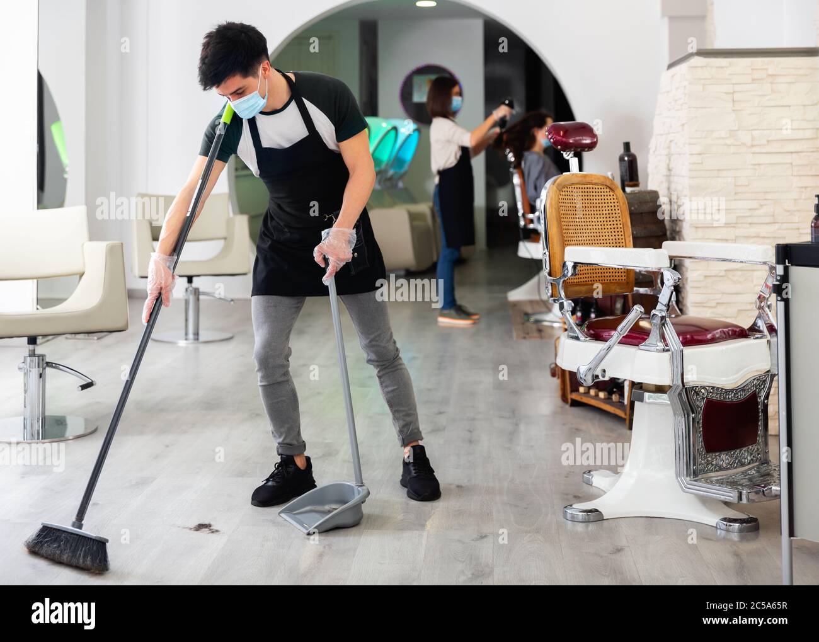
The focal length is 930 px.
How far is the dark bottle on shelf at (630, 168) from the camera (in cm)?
507.0
